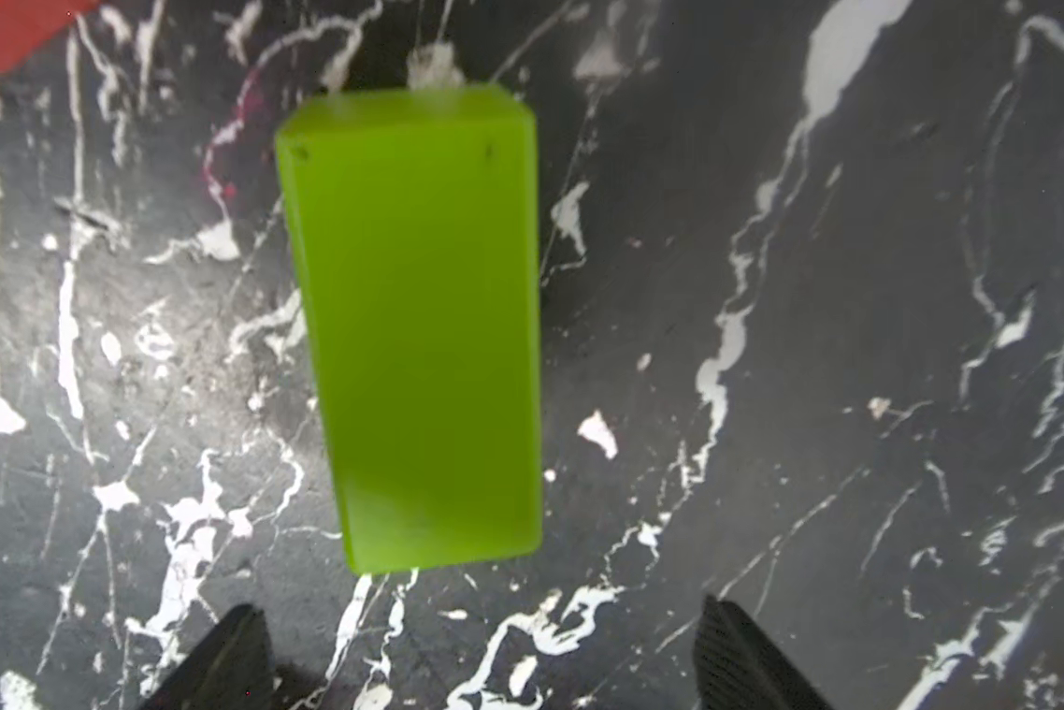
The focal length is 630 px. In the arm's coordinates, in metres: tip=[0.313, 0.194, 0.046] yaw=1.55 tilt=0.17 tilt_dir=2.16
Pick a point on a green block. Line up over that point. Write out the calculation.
Green block: pixel (411, 171)
Where the gripper would land: (493, 483)
Gap right in the image: about -0.014 m
Gap up in the image: about 0.067 m
Image right, in the arm's axes = (cos(yaw), sin(yaw)) = (cos(1.55), sin(1.55)) = (0.021, 1.000)
Image up, in the arm's axes = (-sin(yaw), cos(yaw)) = (-1.000, 0.021)
Move = gap right * image right + gap up * image up = -0.014 * (0.021, 1.000) + 0.067 * (-1.000, 0.021) = (-0.067, -0.013) m
Target = tip + move = (0.313, 0.194) + (-0.067, -0.013) = (0.246, 0.181) m
Length of the move = sqrt((-0.067)^2 + (-0.013)^2) = 0.068 m
Lined up already (within 0.02 m)? 0.068 >= 0.02, so no
